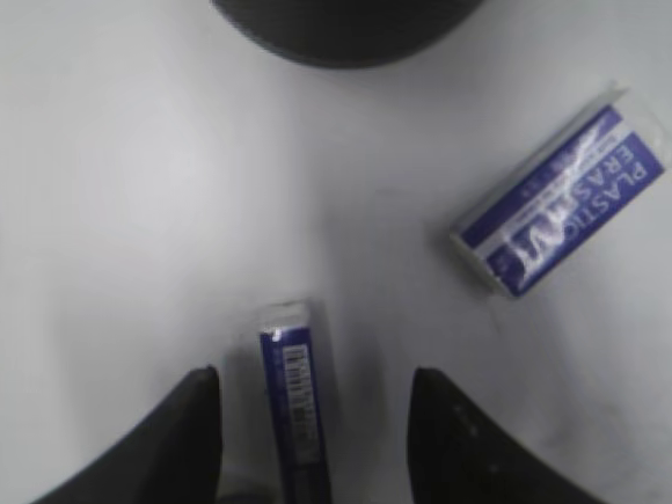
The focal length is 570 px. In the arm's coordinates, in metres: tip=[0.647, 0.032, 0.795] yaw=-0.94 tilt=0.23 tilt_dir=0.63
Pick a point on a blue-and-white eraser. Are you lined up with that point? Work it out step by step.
Blue-and-white eraser: at (296, 429)
Spot straight below the gripper: (314, 415)
Offset right in the picture ≈ -0.004 m
Offset up in the picture ≈ -0.003 m
Picture right, in the arm's axes = (cos(yaw), sin(yaw)) = (cos(-0.94), sin(-0.94)) = (0.590, -0.808)
Picture up, in the arm's axes = (-sin(yaw), cos(yaw)) = (0.808, 0.590)
Move = offset right · picture right + offset up · picture up = -0.004 · (0.590, -0.808) + (-0.003) · (0.808, 0.590) = (-0.005, 0.001) m
New position = tip + move = (0.647, 0.032) + (-0.005, 0.001) = (0.642, 0.033) m
Length of the move = √((-0.005)² + 0.001²) = 0.005 m
Lined up (within 0.02 m)? 0.005 < 0.02, so yes
